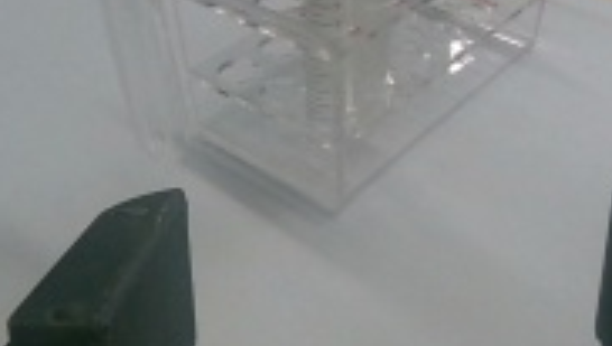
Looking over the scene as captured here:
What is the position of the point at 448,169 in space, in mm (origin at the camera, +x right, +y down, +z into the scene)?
(59, -1, 300)

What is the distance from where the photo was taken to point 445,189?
0.955 ft

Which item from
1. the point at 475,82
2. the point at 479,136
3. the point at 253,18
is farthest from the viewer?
the point at 475,82

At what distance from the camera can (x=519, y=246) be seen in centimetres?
26.6

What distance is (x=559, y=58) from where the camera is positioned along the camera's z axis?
359mm

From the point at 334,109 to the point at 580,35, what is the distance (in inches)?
7.14

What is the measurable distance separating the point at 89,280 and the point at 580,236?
22.7 cm

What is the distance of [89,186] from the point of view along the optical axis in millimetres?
304

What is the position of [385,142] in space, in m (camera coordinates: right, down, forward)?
(0.033, -0.012, 0.306)

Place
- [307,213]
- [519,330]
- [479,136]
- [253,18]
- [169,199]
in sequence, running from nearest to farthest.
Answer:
[169,199] → [519,330] → [253,18] → [307,213] → [479,136]

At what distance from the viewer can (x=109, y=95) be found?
35.2 cm

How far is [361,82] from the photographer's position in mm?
270

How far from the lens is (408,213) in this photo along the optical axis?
28.2 centimetres

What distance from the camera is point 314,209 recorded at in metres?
0.286

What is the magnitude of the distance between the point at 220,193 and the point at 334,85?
73 millimetres

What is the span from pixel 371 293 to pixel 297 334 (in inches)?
1.21

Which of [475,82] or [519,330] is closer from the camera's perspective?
[519,330]

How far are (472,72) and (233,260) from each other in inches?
5.94

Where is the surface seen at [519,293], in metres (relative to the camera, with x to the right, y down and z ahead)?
(0.075, 0.042, 0.250)

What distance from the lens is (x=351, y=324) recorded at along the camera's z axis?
9.58 inches

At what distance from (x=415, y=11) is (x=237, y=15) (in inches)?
2.50

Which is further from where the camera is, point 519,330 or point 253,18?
point 253,18

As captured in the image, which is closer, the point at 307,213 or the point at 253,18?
the point at 253,18
